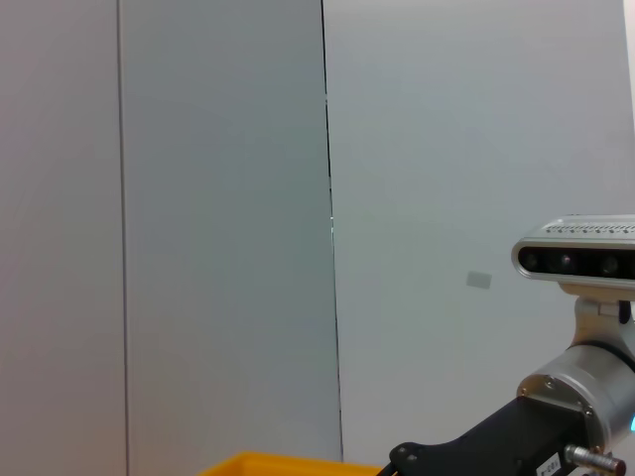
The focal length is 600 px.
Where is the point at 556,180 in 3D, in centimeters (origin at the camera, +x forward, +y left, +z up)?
(80.0, -32.2, 7.9)

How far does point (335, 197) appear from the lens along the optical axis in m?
0.90

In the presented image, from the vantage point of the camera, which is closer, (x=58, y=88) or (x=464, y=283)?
(x=58, y=88)

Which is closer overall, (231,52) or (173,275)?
(173,275)

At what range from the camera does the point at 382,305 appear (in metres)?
0.86

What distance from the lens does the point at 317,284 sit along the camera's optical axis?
0.84m

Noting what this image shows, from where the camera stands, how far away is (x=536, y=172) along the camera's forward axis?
0.81 metres

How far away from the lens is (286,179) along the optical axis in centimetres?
78.1

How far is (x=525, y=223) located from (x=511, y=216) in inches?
0.78

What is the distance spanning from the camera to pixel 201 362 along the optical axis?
592 mm

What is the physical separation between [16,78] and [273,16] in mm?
425

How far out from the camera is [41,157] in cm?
44.7

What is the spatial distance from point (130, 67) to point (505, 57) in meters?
0.53

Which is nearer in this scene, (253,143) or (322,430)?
(253,143)

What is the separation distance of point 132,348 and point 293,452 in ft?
1.01

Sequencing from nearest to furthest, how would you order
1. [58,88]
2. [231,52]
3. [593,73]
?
[58,88]
[231,52]
[593,73]

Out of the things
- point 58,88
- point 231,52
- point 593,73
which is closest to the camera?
point 58,88

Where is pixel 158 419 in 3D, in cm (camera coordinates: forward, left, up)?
(53.1, 13.3, -15.6)

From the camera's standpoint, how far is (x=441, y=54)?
0.86 m

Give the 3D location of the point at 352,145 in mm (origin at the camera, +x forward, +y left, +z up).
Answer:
(895, -62, 142)

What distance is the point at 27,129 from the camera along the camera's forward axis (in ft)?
1.44

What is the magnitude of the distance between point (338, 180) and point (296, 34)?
214 mm

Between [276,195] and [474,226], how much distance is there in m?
0.28
